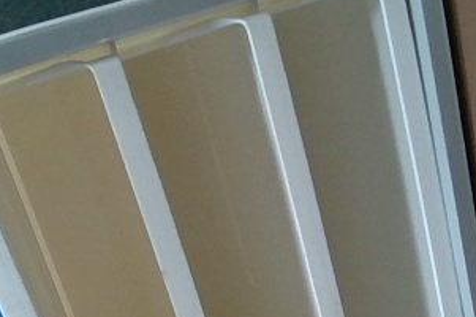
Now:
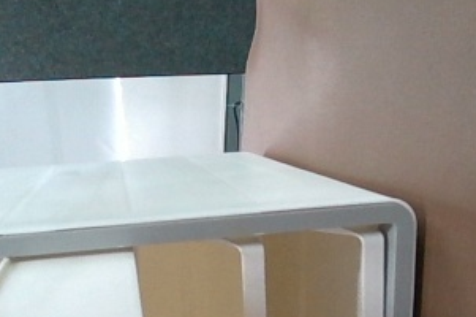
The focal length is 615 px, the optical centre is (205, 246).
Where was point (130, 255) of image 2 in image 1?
[116, 49]
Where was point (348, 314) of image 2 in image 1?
[372, 103]
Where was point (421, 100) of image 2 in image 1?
out of view
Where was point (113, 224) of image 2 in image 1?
[84, 14]
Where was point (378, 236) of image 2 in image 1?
out of view
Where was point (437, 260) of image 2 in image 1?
out of view
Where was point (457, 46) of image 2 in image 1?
out of view
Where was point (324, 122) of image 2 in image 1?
out of view
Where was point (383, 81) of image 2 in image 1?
out of view
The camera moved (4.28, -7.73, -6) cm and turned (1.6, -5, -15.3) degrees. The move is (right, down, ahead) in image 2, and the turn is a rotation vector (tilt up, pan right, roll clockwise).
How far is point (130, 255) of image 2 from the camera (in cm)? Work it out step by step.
Match in image 1: (116, 49)
Lens distortion: small
With the camera's turn undone = (116, 49) rotated by (-1.6, 5, 15.3) degrees = (222, 59)
Shift in y = 59 - 255 = -196 px
Pixels from centre = 59 - 246 = -187 px
Depth = (focal length × move down - pixels from centre × move ahead) / shift = (615 × (-7.73) - (-187) × (-6)) / (-196) = (-4753.95 - 1122) / (-196) = -5875.95 / (-196) = 30.0 cm
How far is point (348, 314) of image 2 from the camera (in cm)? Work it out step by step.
Match in image 1: (372, 103)
Lens distortion: small
With the camera's turn undone = (372, 103) rotated by (-1.6, 5, 15.3) degrees = (460, 174)
Shift in y = 174 - 314 = -140 px
Pixels from centre = 174 - 246 = -72 px
Depth = (focal length × move down - pixels from centre × move ahead) / shift = (615 × (-7.73) - (-72) × (-6)) / (-140) = (-4753.95 - 432) / (-140) = -5185.95 / (-140) = 37.0 cm
